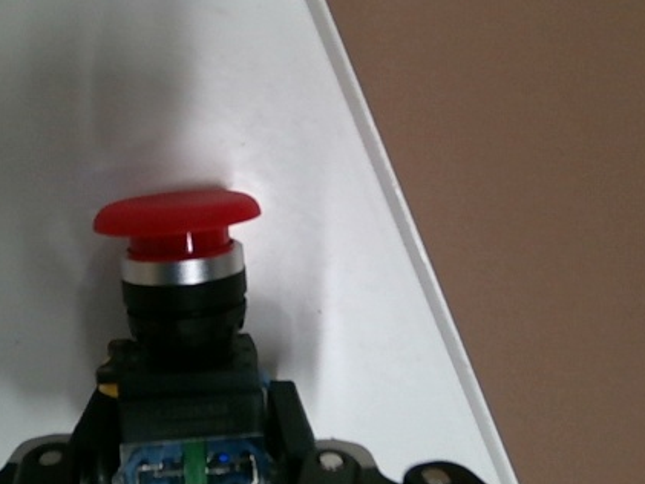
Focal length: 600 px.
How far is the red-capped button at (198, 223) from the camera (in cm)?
14.1
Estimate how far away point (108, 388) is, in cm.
13.5
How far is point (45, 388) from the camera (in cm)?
15.9
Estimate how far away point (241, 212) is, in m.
0.141
